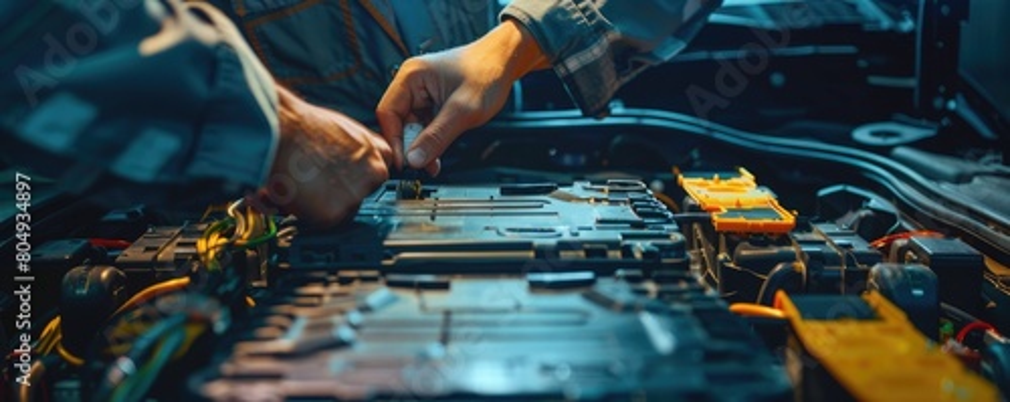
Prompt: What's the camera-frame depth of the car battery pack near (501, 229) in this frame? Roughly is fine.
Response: 107 centimeters.

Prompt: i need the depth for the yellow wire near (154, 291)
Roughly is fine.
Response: 105 centimeters.

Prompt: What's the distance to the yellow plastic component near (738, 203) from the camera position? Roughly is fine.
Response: 118 centimeters.

